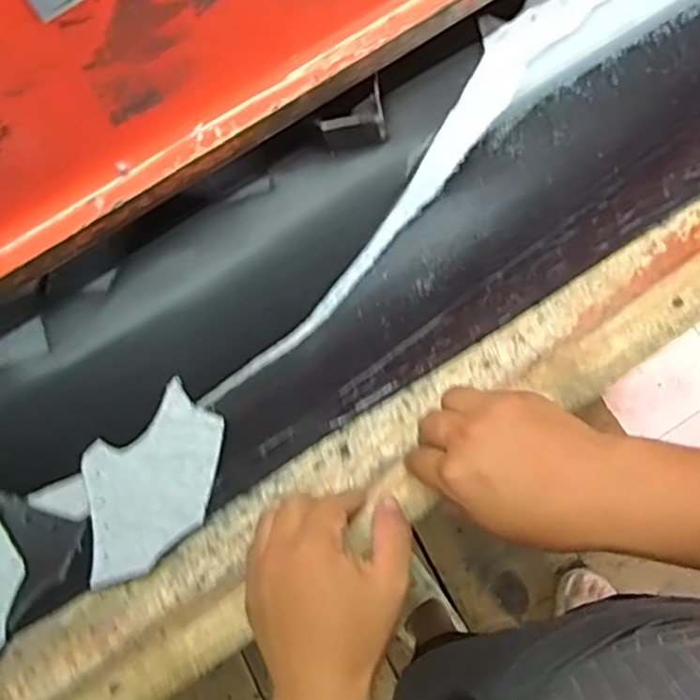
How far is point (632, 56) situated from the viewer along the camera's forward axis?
22.43 inches

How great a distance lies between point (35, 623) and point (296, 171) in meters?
0.37

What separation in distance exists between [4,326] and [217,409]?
0.544ft

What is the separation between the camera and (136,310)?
50.4cm

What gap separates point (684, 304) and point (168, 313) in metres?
0.36

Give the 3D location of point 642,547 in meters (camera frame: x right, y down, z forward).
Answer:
(0.141, 0.096, 0.330)

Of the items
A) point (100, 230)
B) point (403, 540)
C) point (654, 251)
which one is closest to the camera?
point (403, 540)

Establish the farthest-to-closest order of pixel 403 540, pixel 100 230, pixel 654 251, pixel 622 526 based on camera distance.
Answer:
pixel 654 251
pixel 100 230
pixel 403 540
pixel 622 526

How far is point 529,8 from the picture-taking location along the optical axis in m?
0.54

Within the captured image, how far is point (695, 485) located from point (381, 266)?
0.910 ft

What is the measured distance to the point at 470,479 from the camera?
0.36 m

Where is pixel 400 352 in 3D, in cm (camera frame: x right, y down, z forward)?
(3.7, 0.2, 50.0)

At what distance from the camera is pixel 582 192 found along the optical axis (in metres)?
0.53

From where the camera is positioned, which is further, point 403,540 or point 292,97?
point 292,97

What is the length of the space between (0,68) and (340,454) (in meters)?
0.31

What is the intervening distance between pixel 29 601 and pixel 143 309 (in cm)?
21.5

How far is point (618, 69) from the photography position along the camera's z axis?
0.57 m

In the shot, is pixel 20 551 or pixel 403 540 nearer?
pixel 403 540

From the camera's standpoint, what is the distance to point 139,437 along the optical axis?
499mm

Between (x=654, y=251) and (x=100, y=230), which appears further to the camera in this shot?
(x=654, y=251)

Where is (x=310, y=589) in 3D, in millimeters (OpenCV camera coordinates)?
(-21, 128, 364)

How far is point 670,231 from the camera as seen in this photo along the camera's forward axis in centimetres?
50.6

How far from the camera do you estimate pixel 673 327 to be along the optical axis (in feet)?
1.47
